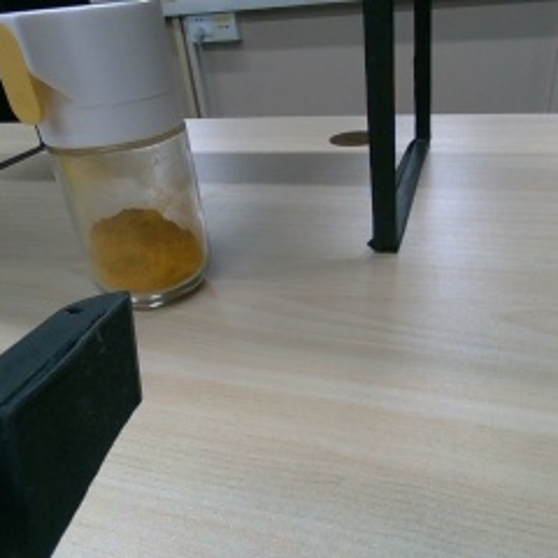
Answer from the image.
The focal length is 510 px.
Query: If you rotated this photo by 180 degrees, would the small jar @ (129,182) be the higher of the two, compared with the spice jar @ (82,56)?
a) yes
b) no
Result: a)
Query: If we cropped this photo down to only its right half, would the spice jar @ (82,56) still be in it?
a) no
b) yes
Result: a)
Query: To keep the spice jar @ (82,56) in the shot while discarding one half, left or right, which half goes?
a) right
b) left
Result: a)
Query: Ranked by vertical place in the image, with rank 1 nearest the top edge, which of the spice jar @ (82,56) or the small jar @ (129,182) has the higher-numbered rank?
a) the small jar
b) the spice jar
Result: a)
